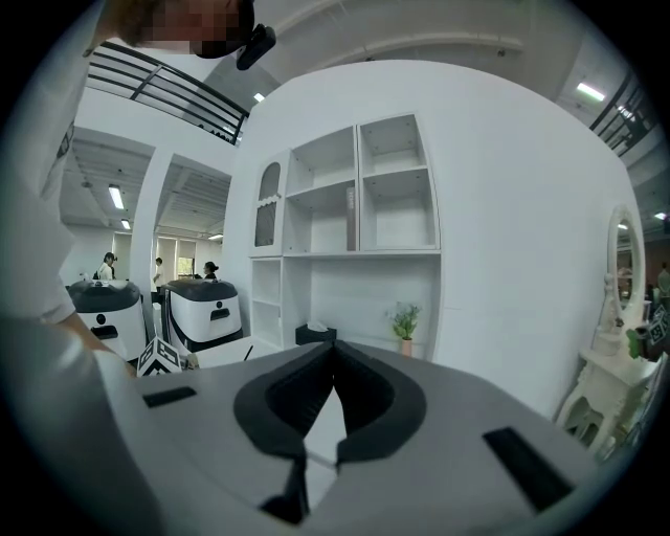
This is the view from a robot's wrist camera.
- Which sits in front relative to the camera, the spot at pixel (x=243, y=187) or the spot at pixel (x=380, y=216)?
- the spot at pixel (x=380, y=216)
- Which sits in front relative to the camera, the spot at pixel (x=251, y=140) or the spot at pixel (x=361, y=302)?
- the spot at pixel (x=361, y=302)
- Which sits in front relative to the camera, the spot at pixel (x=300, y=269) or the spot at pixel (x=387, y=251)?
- the spot at pixel (x=387, y=251)
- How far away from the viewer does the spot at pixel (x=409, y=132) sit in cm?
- ~58.6 centimeters
